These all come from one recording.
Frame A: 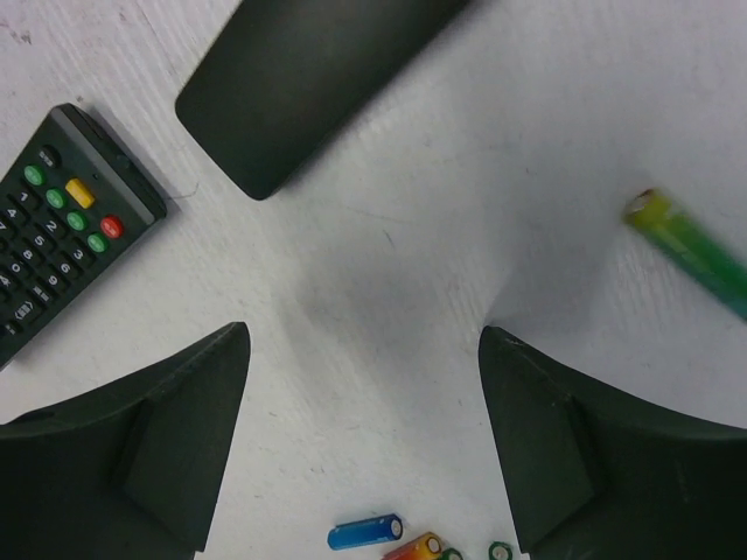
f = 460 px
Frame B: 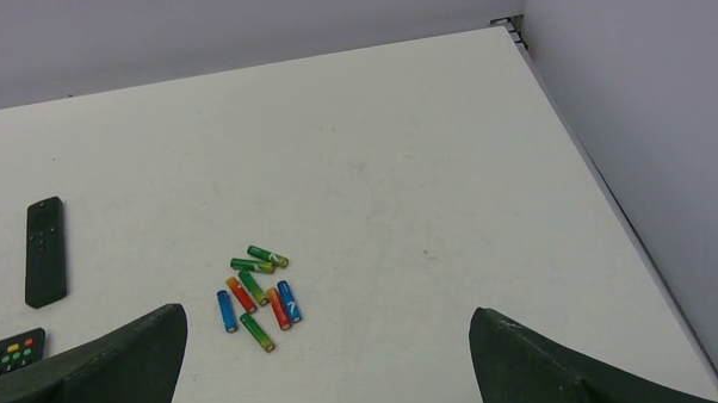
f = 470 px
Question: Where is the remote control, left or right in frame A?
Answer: left

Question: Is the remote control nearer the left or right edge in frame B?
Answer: left

